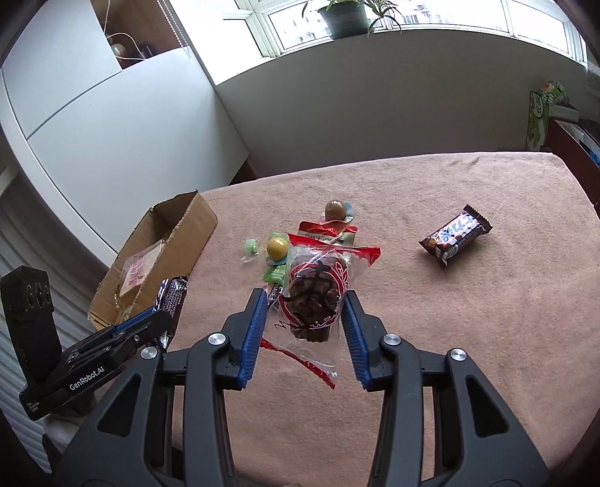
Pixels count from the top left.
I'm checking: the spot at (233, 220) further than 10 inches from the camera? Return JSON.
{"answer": true}
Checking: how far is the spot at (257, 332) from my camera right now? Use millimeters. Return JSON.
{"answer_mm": 89}
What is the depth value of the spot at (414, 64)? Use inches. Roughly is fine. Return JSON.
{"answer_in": 19}
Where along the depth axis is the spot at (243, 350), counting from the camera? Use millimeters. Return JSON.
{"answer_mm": 72}
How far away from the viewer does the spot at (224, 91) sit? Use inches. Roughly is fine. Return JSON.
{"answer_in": 26}
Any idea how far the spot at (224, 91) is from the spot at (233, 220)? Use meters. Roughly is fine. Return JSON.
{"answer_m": 0.61}
